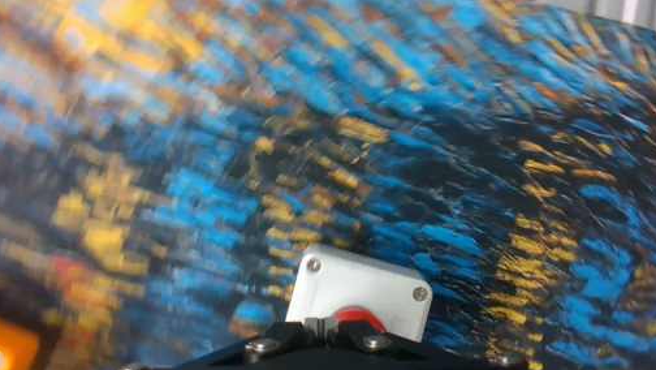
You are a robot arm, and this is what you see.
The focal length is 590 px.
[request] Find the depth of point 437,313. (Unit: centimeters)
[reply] The range from the camera to point 437,313 is 38.0 centimeters.
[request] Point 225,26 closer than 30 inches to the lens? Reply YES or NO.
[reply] YES.
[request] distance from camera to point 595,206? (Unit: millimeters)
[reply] Point 595,206 has a depth from the camera of 378 millimeters.
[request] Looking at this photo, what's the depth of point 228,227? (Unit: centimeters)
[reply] The camera sees point 228,227 at a depth of 37.6 centimeters.
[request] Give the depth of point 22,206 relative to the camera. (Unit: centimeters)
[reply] The range from the camera to point 22,206 is 37.4 centimeters.
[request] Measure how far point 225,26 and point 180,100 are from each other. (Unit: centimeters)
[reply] distance from point 225,26 to point 180,100 is roughly 5.5 centimeters
